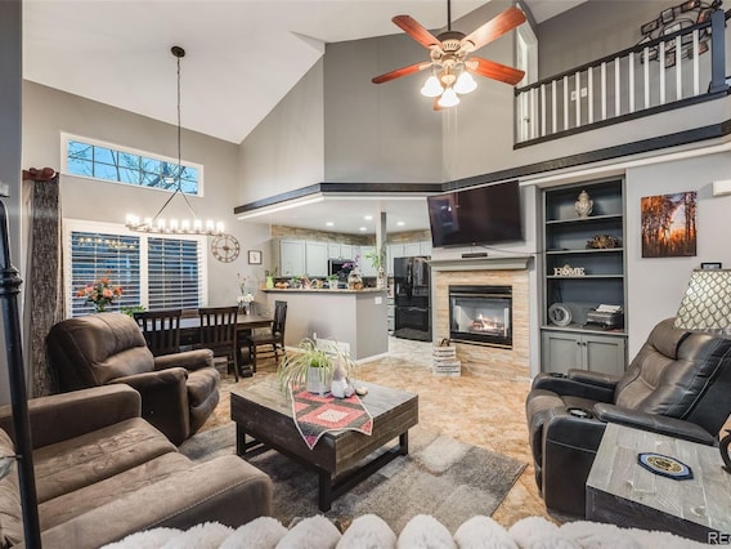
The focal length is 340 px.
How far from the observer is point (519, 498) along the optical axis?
1956 mm

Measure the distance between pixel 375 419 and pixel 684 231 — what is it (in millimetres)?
3356

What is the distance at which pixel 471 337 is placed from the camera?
15.1 feet

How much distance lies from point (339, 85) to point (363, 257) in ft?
14.0

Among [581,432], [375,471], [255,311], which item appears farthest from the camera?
[255,311]

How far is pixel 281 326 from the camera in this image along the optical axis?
5.15 meters

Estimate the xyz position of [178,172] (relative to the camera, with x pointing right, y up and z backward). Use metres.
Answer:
(-3.14, 1.72, -5.88)

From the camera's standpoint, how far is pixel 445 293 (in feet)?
15.9

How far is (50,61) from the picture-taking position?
4.38 m

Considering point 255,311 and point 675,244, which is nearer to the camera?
point 675,244

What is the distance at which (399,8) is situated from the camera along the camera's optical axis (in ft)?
13.9

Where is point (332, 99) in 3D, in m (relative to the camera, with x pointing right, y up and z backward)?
(-0.44, 2.40, -4.71)

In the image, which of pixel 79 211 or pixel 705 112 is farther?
pixel 79 211

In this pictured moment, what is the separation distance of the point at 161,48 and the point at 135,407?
177 inches

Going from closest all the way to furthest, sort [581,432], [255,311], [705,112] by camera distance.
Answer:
1. [581,432]
2. [705,112]
3. [255,311]

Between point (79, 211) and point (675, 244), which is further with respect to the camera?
point (79, 211)

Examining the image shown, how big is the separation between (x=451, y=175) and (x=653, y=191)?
7.32 ft

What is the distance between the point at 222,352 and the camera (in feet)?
14.1

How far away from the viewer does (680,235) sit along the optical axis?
10.1 ft

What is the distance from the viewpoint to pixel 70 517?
1290 mm

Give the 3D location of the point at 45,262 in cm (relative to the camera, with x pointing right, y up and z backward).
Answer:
(-237, 9, -263)

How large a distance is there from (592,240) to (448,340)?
2.16 meters

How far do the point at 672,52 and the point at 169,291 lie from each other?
24.9ft
